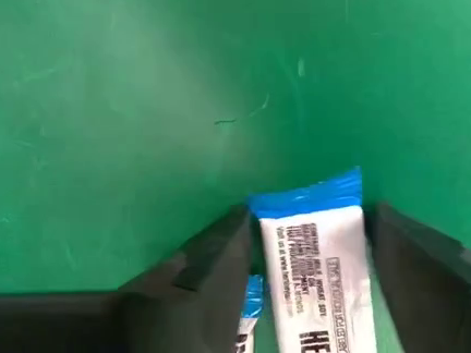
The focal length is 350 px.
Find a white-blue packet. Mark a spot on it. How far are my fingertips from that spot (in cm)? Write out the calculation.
Where the fingertips would meet: at (315, 217), depth ≈ 10.9 cm
White-blue packet: at (317, 255), depth ≈ 10.2 cm
Ahead = object depth − fingertip depth = 10.2 − 10.9 = -0.7 cm
Right of the fingertips ≈ 0.0 cm
Down from the fingertips ≈ 1.0 cm
Total distance = √(ahead² + right² + down²) = √((-0.7)² + 0.0² + 1.0²) = 1.2 cm
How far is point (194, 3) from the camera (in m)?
0.106
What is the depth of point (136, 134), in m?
0.109
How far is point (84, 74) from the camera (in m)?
0.108
